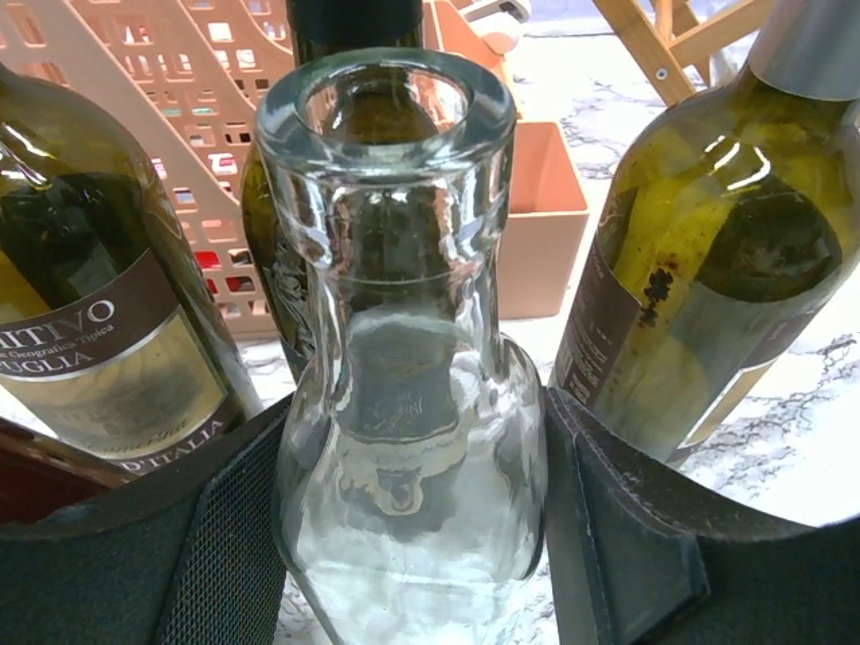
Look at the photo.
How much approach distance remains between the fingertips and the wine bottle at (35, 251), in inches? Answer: about 1.1in
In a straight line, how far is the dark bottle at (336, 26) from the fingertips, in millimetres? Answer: about 87mm
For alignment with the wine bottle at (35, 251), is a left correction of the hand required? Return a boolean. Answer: true
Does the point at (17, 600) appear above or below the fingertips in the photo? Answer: below
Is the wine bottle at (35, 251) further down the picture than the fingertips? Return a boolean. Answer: false
